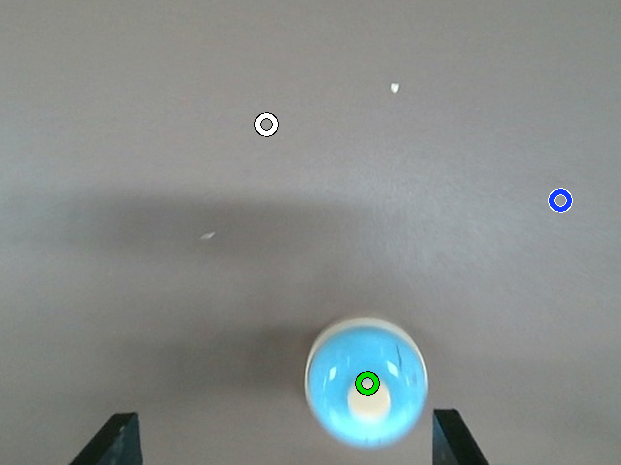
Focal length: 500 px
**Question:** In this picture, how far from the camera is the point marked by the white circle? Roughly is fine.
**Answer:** The depth is 27 centimeters.

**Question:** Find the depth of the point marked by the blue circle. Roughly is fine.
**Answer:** Depth: 26 centimeters.

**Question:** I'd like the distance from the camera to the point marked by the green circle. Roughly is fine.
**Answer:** About 23 centimeters.

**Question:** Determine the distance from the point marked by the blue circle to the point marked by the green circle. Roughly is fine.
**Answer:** Somewhere around 14 centimeters.

